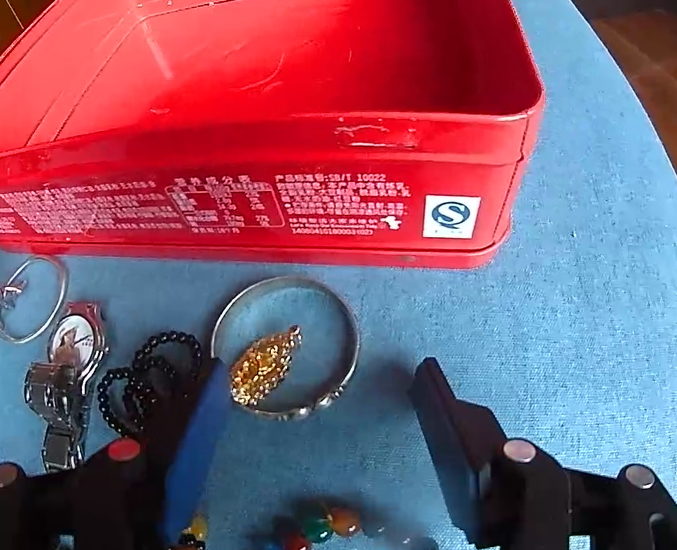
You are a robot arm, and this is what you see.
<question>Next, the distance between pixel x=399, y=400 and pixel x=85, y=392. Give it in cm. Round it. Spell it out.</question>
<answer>Eleven centimetres.</answer>
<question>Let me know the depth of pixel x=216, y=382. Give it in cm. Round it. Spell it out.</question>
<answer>Eleven centimetres.</answer>
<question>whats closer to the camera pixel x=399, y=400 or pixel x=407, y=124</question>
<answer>Pixel x=407, y=124.</answer>
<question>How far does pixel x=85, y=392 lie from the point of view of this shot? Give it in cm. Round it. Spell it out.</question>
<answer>Thirteen centimetres.</answer>
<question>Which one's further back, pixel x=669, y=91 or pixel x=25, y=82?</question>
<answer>Pixel x=669, y=91.</answer>
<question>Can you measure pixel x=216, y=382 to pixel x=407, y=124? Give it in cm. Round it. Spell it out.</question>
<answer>Eight centimetres.</answer>
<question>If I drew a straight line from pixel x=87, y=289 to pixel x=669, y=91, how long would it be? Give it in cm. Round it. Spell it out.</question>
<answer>One hundred forty-one centimetres.</answer>
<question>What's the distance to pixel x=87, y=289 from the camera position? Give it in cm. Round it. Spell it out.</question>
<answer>Sixteen centimetres.</answer>
